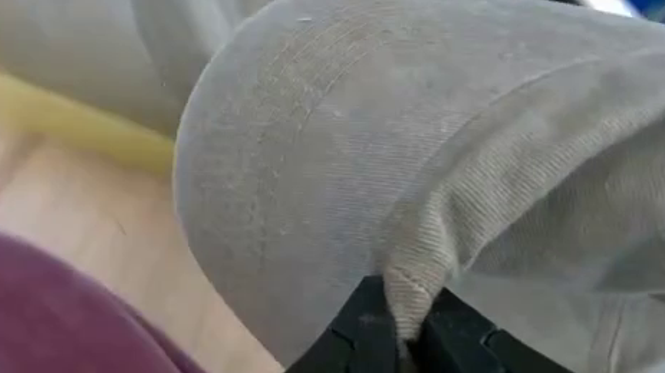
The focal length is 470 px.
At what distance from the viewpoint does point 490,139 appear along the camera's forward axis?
0.09 metres

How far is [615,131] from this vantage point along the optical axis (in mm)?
95

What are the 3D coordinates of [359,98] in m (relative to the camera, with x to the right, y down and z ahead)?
(0.007, -0.021, 0.111)

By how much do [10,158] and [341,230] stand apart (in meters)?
0.20

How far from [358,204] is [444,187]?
0.02 metres

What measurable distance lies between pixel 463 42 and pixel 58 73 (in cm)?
19.4

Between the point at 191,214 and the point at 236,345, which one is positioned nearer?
the point at 191,214

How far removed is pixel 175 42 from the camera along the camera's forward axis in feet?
0.66

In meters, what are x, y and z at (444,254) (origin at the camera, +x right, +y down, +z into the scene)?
(0.021, 0.013, 0.086)

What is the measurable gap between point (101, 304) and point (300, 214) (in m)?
0.07

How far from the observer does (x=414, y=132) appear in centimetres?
10.1

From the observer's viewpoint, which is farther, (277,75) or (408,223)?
(277,75)

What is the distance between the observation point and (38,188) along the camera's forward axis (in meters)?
0.23

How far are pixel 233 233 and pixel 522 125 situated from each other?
76 mm

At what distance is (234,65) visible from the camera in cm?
13.2

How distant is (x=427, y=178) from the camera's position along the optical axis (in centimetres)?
9.3

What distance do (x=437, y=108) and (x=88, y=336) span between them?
11.1 centimetres

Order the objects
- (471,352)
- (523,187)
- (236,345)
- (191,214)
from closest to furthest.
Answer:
1. (471,352)
2. (523,187)
3. (191,214)
4. (236,345)

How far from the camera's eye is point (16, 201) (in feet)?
0.74

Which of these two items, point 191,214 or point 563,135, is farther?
point 191,214

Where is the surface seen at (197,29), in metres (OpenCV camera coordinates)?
(-0.056, -0.065, 0.197)

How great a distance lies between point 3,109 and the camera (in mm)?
234

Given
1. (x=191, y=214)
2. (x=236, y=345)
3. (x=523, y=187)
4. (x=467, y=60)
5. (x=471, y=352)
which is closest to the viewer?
(x=471, y=352)
